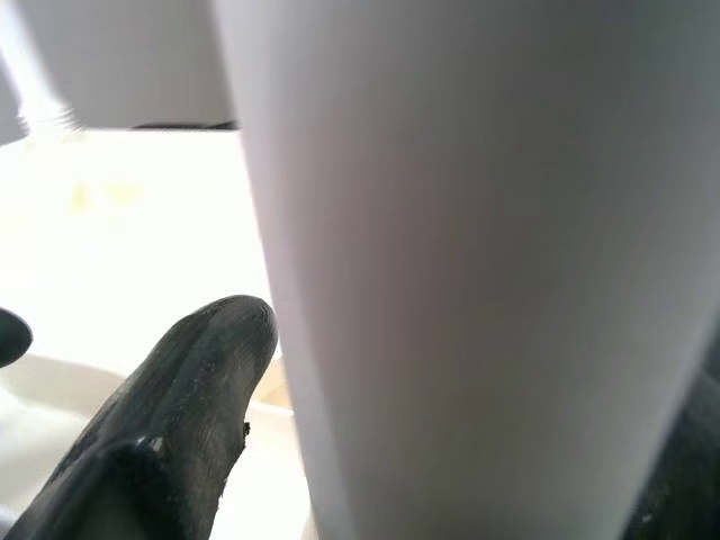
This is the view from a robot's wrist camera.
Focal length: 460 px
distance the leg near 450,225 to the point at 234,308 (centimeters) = 4.9
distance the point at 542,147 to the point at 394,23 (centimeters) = 1.8
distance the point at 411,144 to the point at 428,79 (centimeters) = 0.6
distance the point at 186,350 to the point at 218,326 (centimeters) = 0.7
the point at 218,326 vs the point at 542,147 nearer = point at 542,147
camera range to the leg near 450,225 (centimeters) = 4.8
